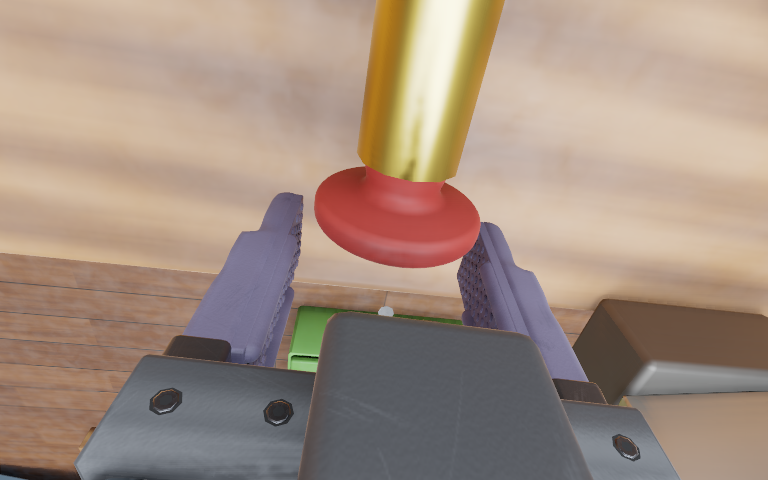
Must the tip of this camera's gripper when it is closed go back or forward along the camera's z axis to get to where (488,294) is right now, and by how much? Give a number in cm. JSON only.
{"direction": "back", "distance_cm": 3.7}

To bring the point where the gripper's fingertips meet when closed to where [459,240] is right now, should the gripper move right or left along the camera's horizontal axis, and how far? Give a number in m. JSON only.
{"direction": "right", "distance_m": 0.020}

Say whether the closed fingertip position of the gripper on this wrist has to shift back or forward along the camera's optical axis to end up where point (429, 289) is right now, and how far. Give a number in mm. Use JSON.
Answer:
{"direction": "forward", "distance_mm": 84}

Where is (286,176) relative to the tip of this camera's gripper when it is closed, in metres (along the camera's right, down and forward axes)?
(-0.049, -0.031, 0.039)

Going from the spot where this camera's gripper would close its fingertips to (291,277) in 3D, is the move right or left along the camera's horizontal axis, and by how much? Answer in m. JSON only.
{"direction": "left", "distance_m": 0.034}

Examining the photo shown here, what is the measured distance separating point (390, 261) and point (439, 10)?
0.192 ft

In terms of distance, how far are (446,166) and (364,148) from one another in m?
0.022

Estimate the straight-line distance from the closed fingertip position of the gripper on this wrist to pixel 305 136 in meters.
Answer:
0.067

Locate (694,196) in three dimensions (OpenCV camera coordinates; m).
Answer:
(0.167, -0.023, 0.212)

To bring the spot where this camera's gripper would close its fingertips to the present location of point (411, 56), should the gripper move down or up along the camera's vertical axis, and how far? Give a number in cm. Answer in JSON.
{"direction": "up", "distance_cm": 4.0}

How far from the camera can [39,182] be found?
0.194m

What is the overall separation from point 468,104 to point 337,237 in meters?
0.048

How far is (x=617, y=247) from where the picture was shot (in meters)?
0.229

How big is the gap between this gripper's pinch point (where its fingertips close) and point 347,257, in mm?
72

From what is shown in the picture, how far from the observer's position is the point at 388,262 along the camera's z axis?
10.4 cm

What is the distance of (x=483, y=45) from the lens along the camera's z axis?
9.0 cm

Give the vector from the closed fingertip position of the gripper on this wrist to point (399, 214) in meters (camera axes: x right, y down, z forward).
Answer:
(0.004, -0.006, -0.049)

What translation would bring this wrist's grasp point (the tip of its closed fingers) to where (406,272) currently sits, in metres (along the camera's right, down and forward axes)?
(0.013, 0.020, 0.076)

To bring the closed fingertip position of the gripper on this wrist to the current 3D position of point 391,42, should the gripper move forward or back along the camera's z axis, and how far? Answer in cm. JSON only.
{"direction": "back", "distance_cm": 6.9}

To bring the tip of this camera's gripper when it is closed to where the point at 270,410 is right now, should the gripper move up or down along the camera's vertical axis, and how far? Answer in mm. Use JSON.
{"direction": "down", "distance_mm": 29}
